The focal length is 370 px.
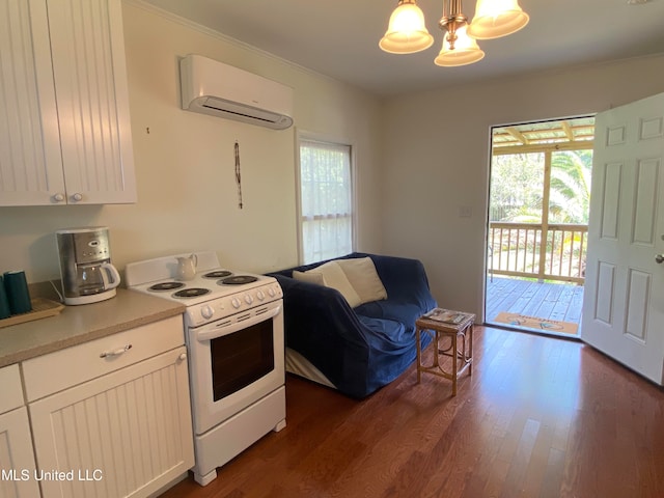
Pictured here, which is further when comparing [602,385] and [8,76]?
[602,385]

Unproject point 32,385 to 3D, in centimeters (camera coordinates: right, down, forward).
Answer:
(-101, 46, 125)

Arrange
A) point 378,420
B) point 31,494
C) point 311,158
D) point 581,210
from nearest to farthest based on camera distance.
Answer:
point 31,494 → point 378,420 → point 311,158 → point 581,210

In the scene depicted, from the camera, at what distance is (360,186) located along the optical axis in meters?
4.04

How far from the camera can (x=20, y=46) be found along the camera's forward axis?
4.73 feet

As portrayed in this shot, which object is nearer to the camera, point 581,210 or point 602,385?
point 602,385

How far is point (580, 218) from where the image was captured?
5.68 metres

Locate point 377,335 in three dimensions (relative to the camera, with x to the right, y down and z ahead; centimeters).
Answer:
(31, 60, 255)

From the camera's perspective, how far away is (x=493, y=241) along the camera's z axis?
6363mm

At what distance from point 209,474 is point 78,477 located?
2.00 feet

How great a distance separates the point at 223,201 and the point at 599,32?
2.87m

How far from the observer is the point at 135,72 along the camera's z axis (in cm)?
209

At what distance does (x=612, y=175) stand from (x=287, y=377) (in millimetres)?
3060

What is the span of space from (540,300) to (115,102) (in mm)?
5098

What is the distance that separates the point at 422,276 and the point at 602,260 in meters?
1.48

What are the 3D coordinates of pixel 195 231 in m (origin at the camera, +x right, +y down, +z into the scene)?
(-0.91, -0.11, 2.47)

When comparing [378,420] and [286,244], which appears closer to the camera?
[378,420]

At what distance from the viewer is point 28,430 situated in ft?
4.09

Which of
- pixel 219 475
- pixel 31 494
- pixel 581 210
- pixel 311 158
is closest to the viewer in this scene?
pixel 31 494

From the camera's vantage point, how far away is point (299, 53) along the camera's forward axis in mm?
2859

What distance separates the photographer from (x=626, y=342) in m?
2.88

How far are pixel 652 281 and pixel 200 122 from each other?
3358 millimetres

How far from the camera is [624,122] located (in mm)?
2869
